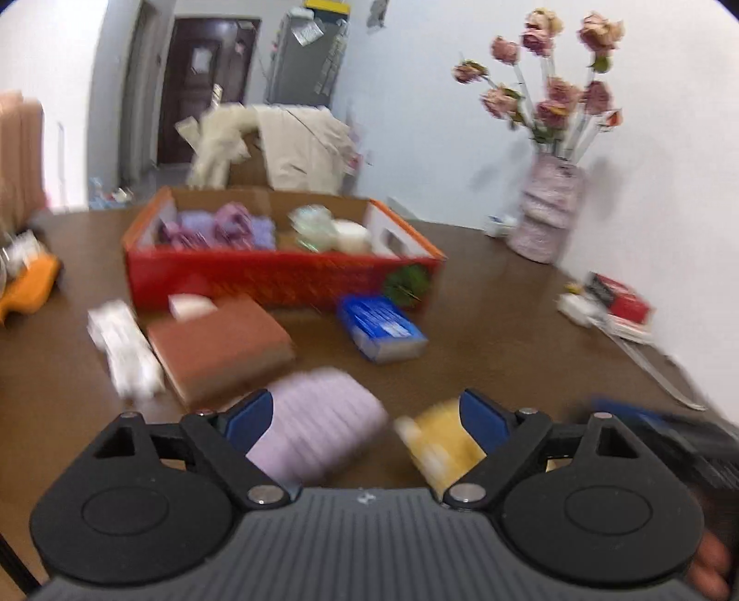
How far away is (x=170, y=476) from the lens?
58 mm

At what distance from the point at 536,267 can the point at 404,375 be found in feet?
1.678

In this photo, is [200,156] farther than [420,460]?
Yes

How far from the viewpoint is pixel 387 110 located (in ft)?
5.217

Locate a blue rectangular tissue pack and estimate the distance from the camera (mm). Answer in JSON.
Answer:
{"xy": [381, 328], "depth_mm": 310}

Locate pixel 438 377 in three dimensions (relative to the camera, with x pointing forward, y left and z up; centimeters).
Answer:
(30.7, -6.3, -6.3)

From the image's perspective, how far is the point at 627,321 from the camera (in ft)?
1.546

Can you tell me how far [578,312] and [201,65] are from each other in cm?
476.0

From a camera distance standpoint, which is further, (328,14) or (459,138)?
(328,14)

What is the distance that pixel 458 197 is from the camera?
109.6 centimetres

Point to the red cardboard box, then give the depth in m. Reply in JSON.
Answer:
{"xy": [277, 278], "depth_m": 0.312}

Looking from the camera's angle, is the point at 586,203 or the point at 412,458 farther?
the point at 586,203

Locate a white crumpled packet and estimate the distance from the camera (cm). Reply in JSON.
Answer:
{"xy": [123, 347], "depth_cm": 21.5}

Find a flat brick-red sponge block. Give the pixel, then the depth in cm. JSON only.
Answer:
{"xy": [222, 347], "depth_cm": 23.2}

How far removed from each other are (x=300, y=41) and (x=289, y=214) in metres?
2.692

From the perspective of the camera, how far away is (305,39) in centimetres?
218.3

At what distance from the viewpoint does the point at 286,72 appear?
233.8 centimetres

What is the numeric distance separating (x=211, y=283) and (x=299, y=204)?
0.823ft

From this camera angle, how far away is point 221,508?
0.052m

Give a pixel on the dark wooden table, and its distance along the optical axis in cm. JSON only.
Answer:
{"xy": [508, 333], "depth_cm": 40.4}

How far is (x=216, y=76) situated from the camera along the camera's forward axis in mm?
3332

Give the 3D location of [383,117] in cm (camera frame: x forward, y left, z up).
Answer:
(163.4, -7.9, 101.2)
